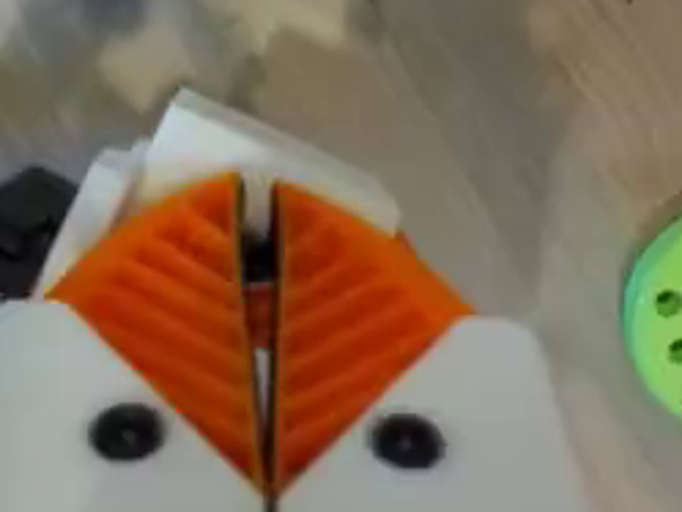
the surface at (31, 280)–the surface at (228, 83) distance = 19.1 centimetres
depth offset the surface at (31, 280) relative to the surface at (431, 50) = -17.1 centimetres
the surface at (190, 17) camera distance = 35.5 centimetres
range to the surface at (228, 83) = 36.3 centimetres
